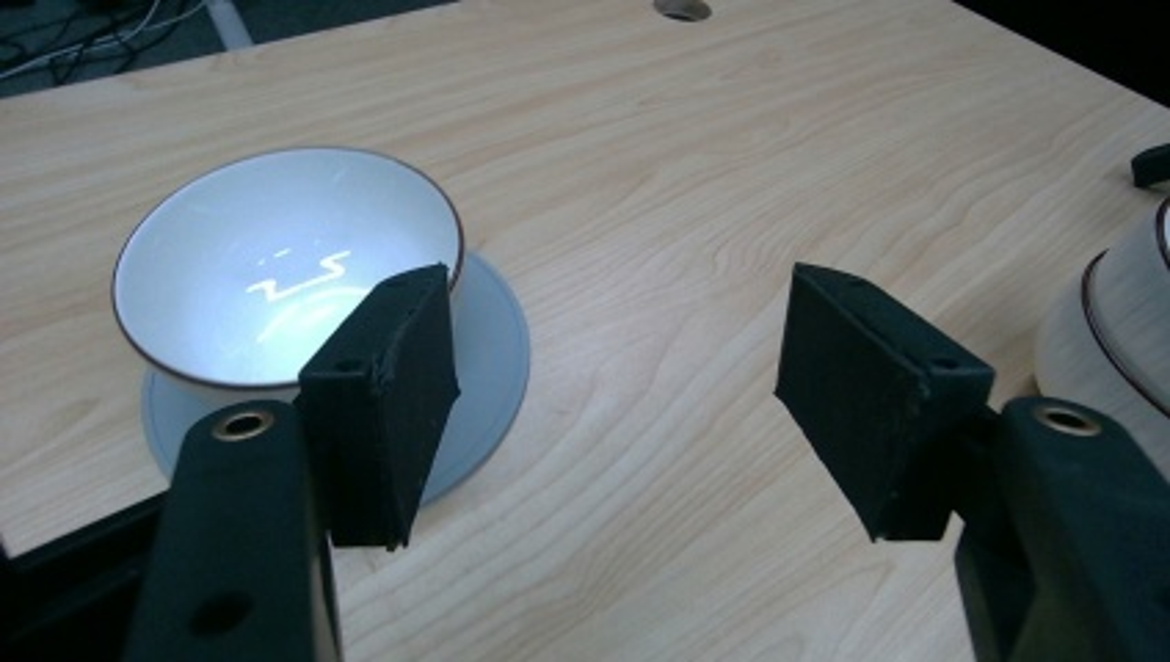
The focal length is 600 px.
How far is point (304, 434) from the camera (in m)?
0.070
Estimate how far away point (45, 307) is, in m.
0.263
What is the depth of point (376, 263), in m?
0.226
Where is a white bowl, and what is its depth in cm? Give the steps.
Pixel: (260, 252)
Opposite edges: (141, 349), (418, 172)
Size in the image = √((418 - 141)² + (349 - 172)²) = 329 px
True size ≈ 11.5 cm
Distance = focal length · true size / size in the image = 600 · 11.5 / 329 = 21.0 cm
